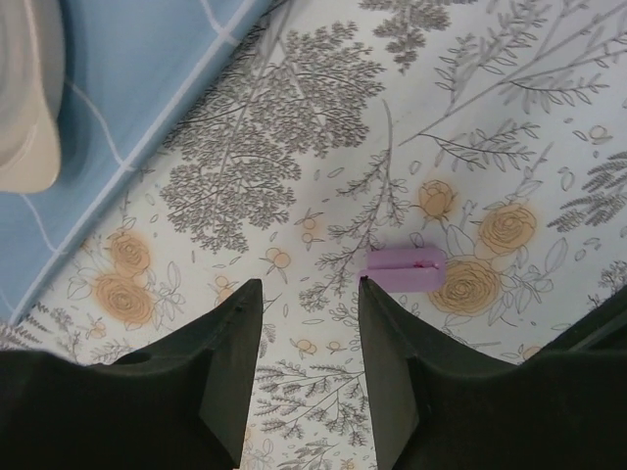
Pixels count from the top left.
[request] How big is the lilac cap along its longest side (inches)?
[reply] approximately 1.7 inches
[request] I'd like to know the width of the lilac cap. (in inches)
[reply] approximately 1.0 inches
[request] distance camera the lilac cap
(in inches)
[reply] approximately 7.7 inches
